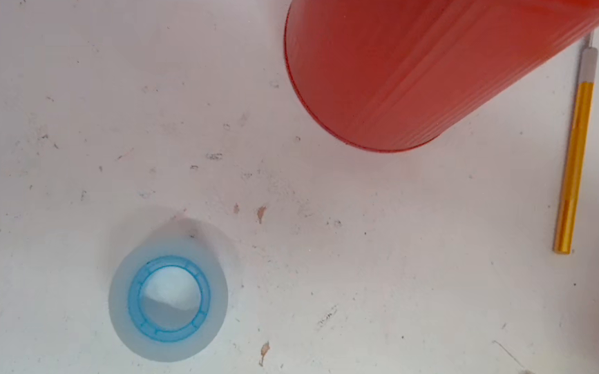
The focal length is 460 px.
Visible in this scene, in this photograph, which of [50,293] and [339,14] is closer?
[339,14]

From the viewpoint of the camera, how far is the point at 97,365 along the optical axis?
20.0cm

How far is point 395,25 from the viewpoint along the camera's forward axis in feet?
0.494

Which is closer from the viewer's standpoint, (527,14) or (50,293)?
(527,14)

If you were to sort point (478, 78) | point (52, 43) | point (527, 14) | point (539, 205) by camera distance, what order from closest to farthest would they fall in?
1. point (527, 14)
2. point (478, 78)
3. point (52, 43)
4. point (539, 205)

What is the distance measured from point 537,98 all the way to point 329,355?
178 millimetres

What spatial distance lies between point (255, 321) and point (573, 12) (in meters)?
0.165

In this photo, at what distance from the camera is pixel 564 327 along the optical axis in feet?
0.807

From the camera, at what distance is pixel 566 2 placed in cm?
11.8

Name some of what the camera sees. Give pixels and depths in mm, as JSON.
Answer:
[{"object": "tape roll", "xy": [166, 299], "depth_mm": 210}]

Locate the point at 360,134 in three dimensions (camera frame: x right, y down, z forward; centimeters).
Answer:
(2.9, -2.3, 22.8)

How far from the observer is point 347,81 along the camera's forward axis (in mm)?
196

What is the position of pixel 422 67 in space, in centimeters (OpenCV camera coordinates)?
(4.1, -3.7, 16.0)

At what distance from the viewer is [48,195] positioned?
0.692 feet

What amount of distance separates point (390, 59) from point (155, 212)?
0.408 ft

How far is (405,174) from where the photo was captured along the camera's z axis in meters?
0.246

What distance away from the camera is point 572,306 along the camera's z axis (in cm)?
24.9

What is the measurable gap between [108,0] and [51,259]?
0.121 meters
